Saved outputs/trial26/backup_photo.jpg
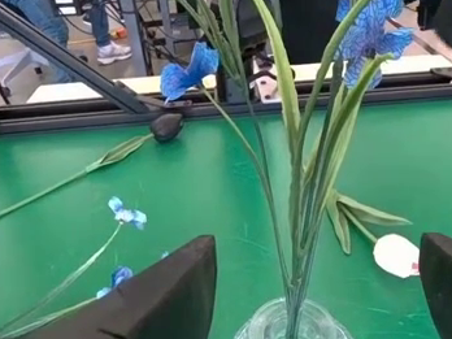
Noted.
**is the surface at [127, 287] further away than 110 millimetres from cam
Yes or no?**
No

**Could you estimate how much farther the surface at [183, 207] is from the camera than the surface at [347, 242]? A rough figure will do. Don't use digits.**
Seventy-one millimetres

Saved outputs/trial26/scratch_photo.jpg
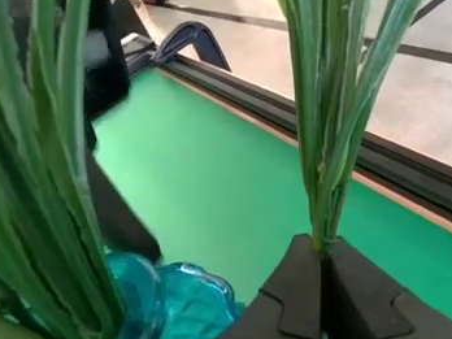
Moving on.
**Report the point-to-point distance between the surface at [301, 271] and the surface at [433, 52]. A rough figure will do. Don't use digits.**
Two thousand fifty-one millimetres

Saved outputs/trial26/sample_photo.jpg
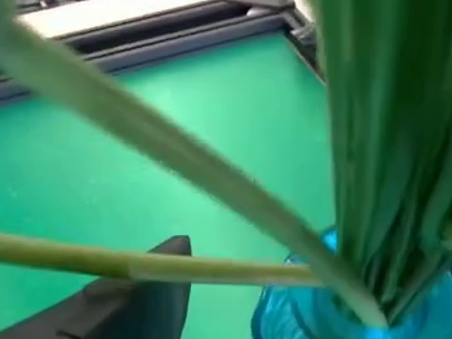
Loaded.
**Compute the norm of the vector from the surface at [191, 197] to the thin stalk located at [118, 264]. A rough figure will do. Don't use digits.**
One hundred ninety-two millimetres

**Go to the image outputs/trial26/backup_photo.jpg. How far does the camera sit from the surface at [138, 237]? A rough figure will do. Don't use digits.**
Four hundred twenty-six millimetres

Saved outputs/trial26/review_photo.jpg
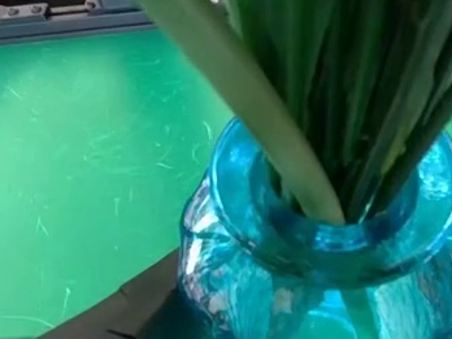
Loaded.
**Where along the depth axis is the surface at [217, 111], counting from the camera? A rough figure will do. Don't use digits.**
Three hundred seventeen millimetres

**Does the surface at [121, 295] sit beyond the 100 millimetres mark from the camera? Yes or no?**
No

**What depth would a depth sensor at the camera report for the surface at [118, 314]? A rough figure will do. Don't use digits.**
Sixty-six millimetres

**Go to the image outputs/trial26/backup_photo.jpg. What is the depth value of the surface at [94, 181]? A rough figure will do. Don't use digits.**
Five hundred nineteen millimetres

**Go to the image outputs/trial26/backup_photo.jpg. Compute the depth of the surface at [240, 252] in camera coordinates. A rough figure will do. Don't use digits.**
Three hundred ninety-three millimetres

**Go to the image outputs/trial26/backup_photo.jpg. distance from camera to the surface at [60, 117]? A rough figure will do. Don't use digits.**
Six hundred thirty-eight millimetres

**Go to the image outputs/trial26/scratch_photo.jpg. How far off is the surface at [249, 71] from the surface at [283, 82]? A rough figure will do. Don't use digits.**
Three hundred thirteen millimetres

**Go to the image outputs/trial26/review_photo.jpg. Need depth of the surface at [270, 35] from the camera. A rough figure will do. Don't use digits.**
Fifty-two millimetres

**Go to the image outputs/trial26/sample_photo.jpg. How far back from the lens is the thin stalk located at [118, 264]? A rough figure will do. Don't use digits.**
Eighty-two millimetres

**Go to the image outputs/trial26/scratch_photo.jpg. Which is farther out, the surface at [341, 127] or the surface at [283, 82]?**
The surface at [283, 82]

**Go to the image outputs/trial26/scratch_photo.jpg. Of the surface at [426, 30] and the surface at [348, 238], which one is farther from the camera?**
The surface at [426, 30]

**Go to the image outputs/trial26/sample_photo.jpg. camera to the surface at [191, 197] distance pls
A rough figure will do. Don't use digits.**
Two hundred seventy-five millimetres

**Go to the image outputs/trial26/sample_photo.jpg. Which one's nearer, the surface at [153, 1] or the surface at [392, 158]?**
The surface at [392, 158]

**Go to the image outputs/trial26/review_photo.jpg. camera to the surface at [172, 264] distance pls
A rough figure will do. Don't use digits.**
Eighty-six millimetres

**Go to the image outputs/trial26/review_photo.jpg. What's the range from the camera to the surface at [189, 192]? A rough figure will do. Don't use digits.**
Two hundred seventy-seven millimetres

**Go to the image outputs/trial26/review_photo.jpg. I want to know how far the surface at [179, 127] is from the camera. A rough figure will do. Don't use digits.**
Three hundred twelve millimetres

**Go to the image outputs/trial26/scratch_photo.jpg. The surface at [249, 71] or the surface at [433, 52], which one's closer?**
The surface at [433, 52]

